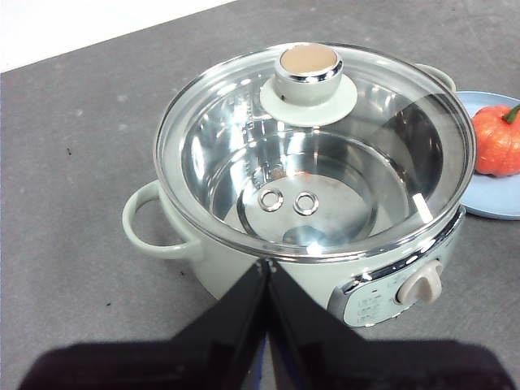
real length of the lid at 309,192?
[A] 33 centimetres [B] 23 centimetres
B
